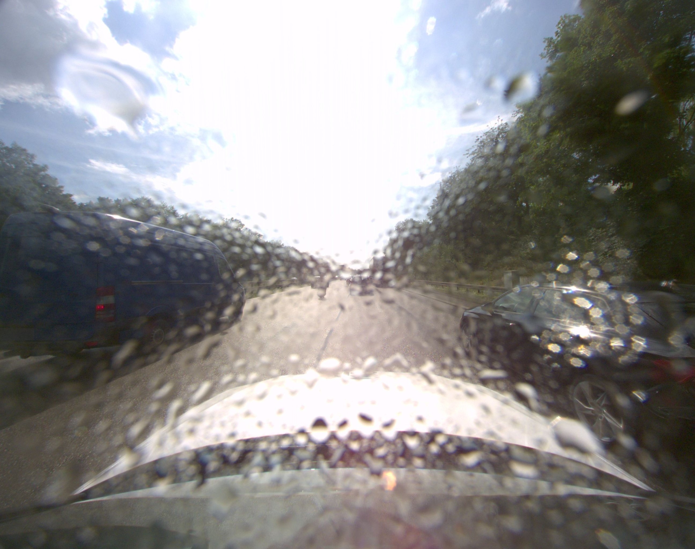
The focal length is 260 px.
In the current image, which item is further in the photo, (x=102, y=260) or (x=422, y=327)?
(x=422, y=327)

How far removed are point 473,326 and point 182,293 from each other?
6201 millimetres

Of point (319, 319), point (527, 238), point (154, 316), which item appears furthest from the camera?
point (527, 238)

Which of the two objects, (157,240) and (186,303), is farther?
(186,303)

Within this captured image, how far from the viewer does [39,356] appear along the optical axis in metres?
3.63

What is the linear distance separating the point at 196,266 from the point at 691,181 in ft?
62.2

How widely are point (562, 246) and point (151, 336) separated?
2092 centimetres

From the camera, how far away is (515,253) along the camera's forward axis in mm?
23464

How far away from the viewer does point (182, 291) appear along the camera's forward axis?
5.91 m

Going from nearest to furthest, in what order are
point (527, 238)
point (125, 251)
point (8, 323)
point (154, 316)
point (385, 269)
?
point (8, 323)
point (125, 251)
point (154, 316)
point (527, 238)
point (385, 269)

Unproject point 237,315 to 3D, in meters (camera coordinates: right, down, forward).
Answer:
(-3.88, 1.42, 8.76)

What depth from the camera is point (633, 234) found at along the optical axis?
10.8 m

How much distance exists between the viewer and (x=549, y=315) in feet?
10.5

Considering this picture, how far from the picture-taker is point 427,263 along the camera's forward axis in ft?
145

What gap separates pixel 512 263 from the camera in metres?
22.5

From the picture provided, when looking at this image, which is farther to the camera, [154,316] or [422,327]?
[422,327]

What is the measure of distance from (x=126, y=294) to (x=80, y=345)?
98cm

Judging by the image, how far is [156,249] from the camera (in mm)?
5286

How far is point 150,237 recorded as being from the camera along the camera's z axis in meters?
5.23

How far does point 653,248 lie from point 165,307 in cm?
1646

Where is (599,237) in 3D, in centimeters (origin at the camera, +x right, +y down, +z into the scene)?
(1368, -197, 1441)

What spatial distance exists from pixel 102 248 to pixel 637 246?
55.8ft

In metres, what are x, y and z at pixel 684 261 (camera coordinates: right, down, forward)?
(11.87, -0.39, 9.30)
